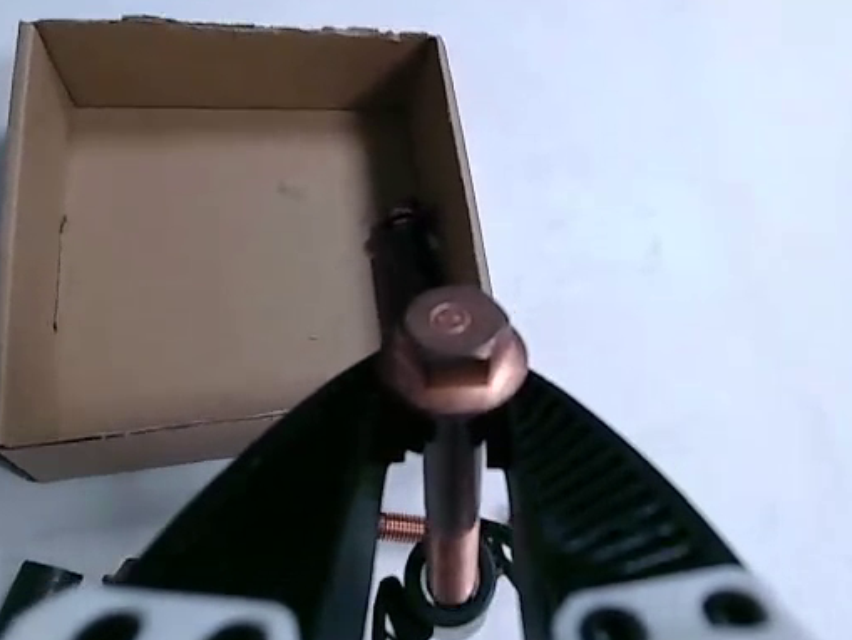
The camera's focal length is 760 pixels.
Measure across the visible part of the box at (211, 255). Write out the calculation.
True size ≈ 16.9 cm
Endpoints: (1, 243), (484, 271)
Apparent size = sqrt((484 - 1)^2 + (271 - 243)^2) = 484 px
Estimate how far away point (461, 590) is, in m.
0.165
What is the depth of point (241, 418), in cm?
25.4
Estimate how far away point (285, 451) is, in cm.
10.3
